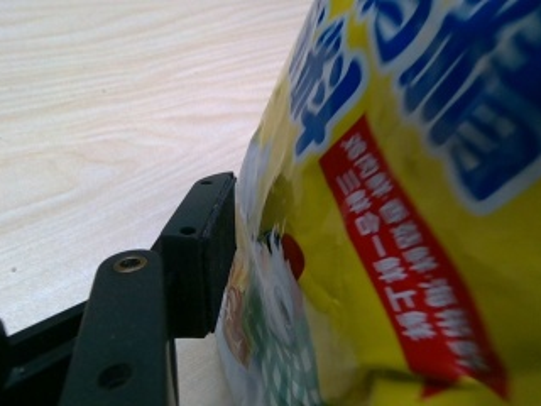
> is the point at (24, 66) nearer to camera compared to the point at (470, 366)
no
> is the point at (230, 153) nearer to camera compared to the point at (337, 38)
no
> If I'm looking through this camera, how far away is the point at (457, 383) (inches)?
1.8
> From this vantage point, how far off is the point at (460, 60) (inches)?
1.7
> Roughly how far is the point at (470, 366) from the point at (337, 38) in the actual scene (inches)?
2.1
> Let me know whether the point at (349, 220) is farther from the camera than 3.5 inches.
no
